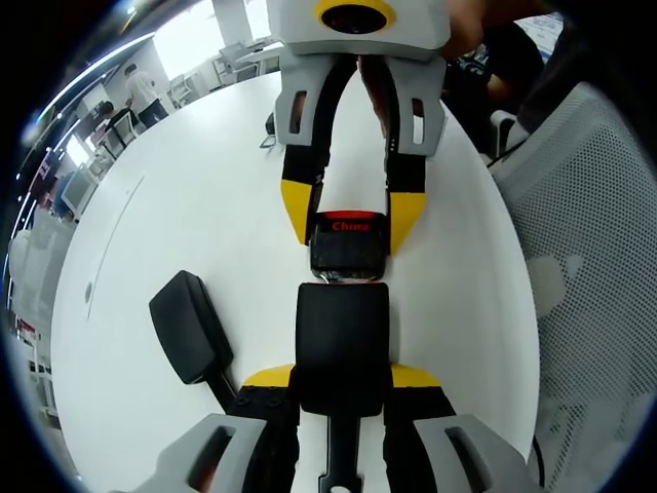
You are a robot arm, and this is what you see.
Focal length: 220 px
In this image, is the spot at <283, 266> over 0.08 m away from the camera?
Yes.
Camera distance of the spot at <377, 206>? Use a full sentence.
Measured from the camera, the spot at <377, 206> is 0.167 m away.
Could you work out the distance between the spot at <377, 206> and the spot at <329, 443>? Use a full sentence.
From the spot at <377, 206> to the spot at <329, 443> it is 0.170 m.
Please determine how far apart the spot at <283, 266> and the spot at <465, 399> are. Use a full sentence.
The distance from the spot at <283, 266> to the spot at <465, 399> is 0.157 m.
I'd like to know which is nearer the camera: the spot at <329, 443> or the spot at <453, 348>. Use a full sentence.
Measured from the camera, the closer of the spot at <329, 443> and the spot at <453, 348> is the spot at <329, 443>.
